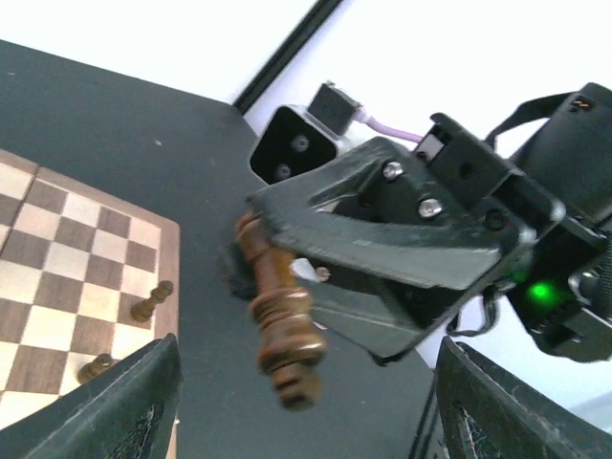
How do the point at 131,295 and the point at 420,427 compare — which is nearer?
the point at 131,295

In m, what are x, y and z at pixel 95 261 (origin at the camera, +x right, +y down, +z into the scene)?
(-0.183, 0.026, 0.321)

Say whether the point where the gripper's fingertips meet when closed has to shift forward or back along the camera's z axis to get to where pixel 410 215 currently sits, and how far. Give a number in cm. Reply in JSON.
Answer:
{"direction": "forward", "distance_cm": 4.1}

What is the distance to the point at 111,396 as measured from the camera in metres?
0.064

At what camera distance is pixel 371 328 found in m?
0.132

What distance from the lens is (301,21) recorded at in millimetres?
791

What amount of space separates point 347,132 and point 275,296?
5.01 inches

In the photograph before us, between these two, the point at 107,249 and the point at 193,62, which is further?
the point at 193,62

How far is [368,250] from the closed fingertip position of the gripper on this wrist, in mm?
35

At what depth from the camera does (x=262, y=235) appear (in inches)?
4.01

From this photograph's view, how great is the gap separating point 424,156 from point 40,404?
268 millimetres

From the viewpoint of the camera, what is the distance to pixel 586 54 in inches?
23.62

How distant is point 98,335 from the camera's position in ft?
0.933

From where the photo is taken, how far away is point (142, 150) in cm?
50.9

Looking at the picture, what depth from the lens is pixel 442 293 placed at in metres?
0.140

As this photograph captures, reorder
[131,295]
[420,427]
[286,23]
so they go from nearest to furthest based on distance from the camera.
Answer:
[131,295] < [420,427] < [286,23]

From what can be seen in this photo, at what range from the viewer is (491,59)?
2.171ft

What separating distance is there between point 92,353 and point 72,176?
211mm

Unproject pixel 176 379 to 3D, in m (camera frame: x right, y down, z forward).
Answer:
(-0.033, 0.037, 0.093)

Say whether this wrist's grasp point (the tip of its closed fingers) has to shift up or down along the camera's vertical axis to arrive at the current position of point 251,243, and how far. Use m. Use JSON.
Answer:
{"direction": "up", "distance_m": 0.030}

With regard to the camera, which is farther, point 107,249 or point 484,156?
point 107,249

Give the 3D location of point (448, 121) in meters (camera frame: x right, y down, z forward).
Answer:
(0.059, -0.046, 0.156)

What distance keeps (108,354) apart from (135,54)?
0.535 m

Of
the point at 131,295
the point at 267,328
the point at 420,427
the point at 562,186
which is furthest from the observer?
the point at 420,427

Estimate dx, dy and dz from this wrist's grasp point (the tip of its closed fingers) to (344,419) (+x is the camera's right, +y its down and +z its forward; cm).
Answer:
(4.5, 19.9, 36.5)

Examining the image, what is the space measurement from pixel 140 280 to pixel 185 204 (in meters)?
0.179

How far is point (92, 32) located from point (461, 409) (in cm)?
65.6
